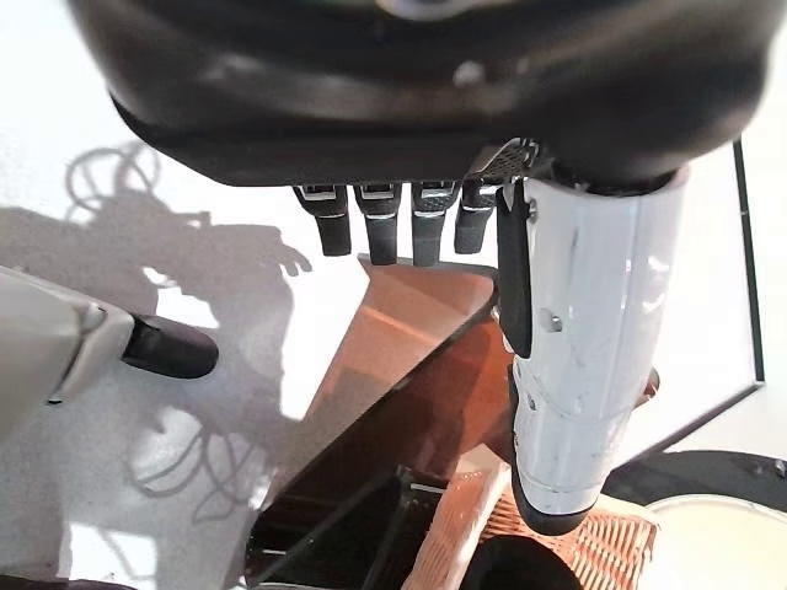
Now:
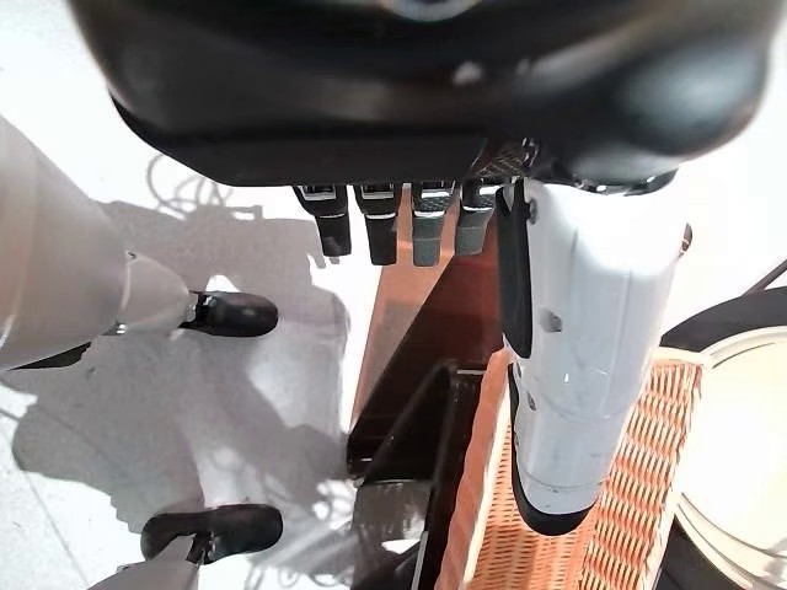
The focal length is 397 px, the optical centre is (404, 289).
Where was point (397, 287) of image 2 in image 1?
[359, 355]
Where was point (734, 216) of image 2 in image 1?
[673, 357]
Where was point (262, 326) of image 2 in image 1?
[194, 367]
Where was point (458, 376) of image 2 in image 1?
[410, 492]
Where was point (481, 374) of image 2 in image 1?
[440, 492]
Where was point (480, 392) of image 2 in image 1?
[431, 515]
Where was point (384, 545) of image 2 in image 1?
out of view
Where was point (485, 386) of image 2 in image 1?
[440, 511]
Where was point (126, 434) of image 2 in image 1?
out of view
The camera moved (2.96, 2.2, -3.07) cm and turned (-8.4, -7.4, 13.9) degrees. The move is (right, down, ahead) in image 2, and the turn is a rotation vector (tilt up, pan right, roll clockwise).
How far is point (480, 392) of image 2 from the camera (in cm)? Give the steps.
Match in image 1: (431, 515)
Lens distortion: small
With the camera's turn undone = (431, 515) rotated by (8.4, 7.4, -13.9) degrees = (524, 430)
Parallax in x = 524 − 480 = 44 px
Pixels from centre = 524 − 404 = 120 px
Depth = (focal length × move right − pixels from centre × move ahead) / parallax = (397 × 2.96 − 120 × (-3.07)) / 44 = (1175.12 − (-368.4)) / 44 = 1543.52 / 44 = 35.1 cm
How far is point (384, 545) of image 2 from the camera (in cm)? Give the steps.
Match in image 1: out of view, so can't triangulate
Depth by eye ≈ 62.1 cm
